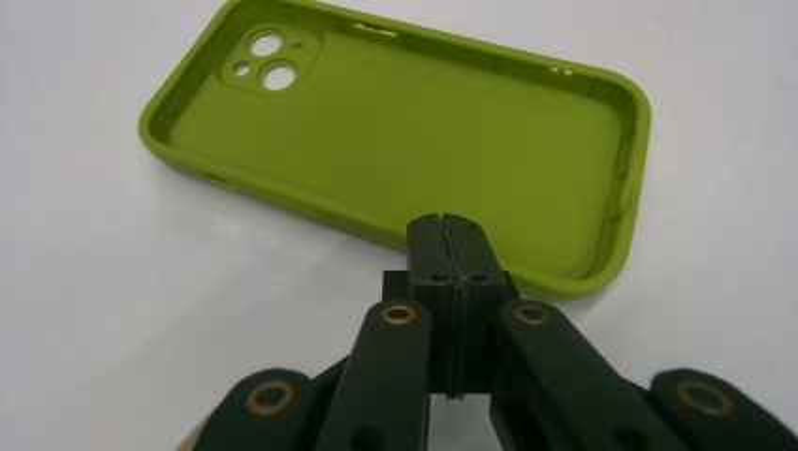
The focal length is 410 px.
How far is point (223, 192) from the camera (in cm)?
13.3
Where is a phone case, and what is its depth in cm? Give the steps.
Pixel: (375, 121)
Edges: (166, 82), (637, 200)
Span in the image = sqrt((637 - 166)^2 + (200 - 82)^2) = 486 px
Real span: about 15.3 cm
Distance = focal length * real span / span in the image = 410 * 15.3 / 486 = 12.9 cm
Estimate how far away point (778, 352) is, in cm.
10.4
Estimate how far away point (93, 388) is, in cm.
11.1
